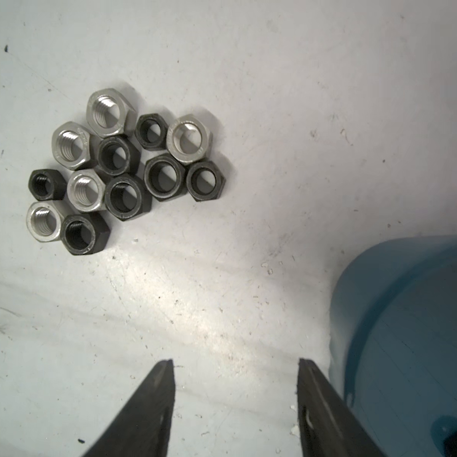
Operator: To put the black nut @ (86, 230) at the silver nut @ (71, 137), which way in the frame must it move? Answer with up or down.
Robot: Up
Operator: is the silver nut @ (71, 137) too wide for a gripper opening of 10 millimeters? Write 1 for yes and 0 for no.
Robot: 1
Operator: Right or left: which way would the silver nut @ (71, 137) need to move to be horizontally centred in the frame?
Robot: Right
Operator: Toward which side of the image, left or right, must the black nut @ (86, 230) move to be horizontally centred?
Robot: Right
